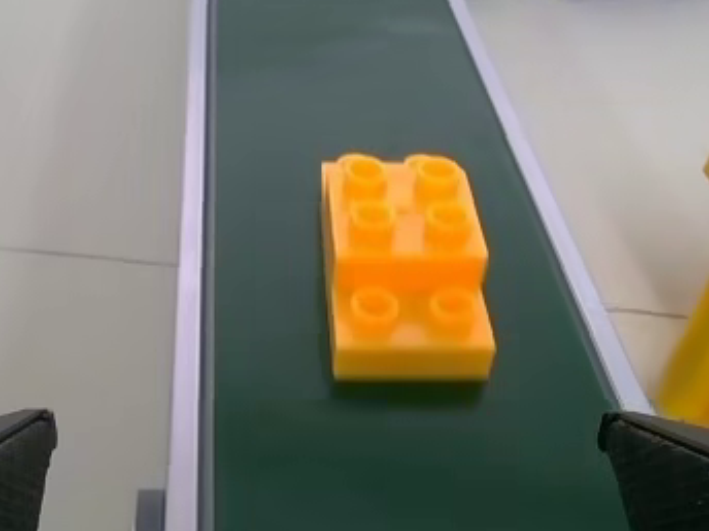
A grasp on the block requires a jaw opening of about 30 millimeters.
